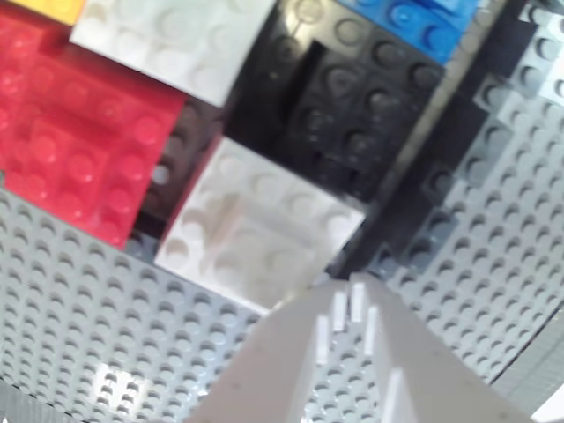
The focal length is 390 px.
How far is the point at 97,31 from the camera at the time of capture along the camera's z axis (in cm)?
6.0

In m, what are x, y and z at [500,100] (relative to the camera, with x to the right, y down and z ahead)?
(0.048, -0.021, 0.089)

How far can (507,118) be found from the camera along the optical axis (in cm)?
10.3

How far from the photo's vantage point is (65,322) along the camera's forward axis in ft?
0.362

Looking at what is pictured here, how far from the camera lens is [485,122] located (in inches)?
3.52

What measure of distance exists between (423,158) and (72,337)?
12.9cm

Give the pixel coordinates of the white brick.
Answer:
[264, 228]

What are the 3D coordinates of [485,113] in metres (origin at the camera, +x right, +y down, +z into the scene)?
(0.044, -0.018, 0.090)

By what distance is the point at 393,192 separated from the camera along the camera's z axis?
0.106m

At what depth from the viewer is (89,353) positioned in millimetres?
116

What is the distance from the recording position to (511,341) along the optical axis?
14.0 cm

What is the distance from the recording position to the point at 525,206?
0.384ft
